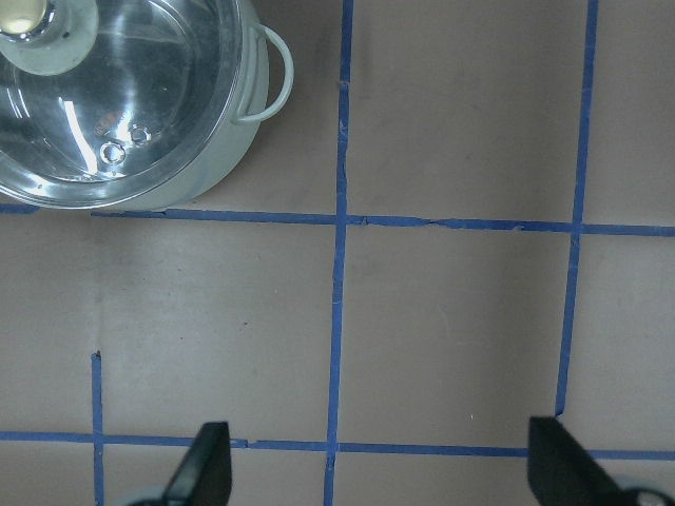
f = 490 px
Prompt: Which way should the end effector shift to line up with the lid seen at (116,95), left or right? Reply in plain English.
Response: Left for the lid seen at (116,95).

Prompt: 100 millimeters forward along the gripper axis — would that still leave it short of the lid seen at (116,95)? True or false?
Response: True

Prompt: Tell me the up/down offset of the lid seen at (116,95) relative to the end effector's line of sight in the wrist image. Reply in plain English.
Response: 167 millimeters up.

